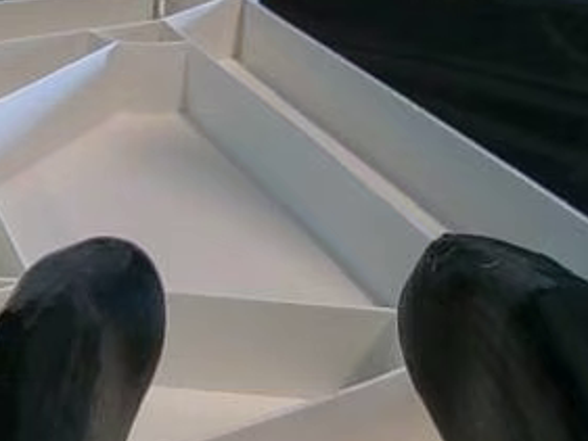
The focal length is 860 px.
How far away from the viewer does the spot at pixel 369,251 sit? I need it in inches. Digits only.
10.8
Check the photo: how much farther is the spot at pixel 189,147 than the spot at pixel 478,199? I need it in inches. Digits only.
2.5
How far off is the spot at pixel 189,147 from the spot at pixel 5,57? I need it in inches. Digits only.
3.3
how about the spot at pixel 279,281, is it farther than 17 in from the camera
No
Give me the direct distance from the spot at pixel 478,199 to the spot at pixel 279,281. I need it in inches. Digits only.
2.7
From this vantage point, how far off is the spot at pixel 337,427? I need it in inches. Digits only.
7.2
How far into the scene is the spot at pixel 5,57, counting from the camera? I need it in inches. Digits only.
13.3
